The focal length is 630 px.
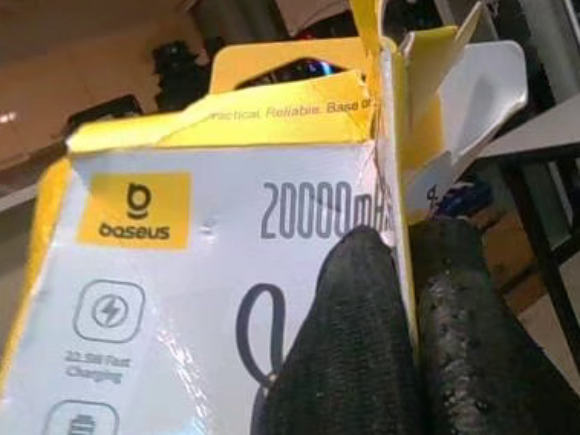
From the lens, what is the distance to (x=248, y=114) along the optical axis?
0.480ft

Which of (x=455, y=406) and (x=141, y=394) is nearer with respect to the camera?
(x=455, y=406)

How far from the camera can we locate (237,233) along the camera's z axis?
0.453ft

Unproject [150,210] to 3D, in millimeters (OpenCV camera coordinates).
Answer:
(-31, -2, 145)

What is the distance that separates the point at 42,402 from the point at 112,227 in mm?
39

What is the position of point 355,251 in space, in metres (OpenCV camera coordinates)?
(0.008, 0.004, 0.080)

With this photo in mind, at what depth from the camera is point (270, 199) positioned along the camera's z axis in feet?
0.452

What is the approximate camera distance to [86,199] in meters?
0.149

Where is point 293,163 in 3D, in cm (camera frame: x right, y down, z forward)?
(0.1, -1.2, 13.8)

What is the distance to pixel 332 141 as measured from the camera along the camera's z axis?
0.446ft

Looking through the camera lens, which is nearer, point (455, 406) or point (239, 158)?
point (455, 406)

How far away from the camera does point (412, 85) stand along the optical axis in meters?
0.125

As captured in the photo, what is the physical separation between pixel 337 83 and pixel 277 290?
48 mm

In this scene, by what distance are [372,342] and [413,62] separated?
0.243 ft

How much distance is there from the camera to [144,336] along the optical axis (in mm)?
134

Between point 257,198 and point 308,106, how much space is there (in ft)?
0.078

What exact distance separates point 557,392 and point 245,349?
3.01 inches

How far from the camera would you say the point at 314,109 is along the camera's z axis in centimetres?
14.0

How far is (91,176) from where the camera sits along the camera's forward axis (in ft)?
0.493
